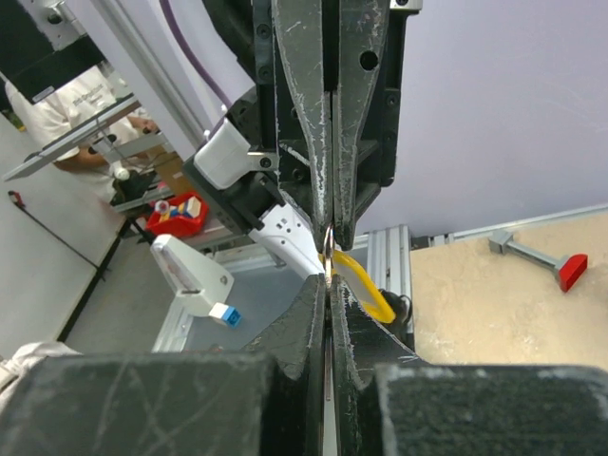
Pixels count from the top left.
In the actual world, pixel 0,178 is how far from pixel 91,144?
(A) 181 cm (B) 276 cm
A
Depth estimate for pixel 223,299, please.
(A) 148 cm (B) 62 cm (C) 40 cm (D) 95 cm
D
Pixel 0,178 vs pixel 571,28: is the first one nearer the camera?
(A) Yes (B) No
B
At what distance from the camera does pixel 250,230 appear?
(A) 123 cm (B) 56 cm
B
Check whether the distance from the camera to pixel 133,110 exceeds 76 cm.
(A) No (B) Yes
B
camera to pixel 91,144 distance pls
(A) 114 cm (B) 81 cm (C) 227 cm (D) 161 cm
A
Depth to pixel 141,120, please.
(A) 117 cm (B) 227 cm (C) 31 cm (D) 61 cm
A
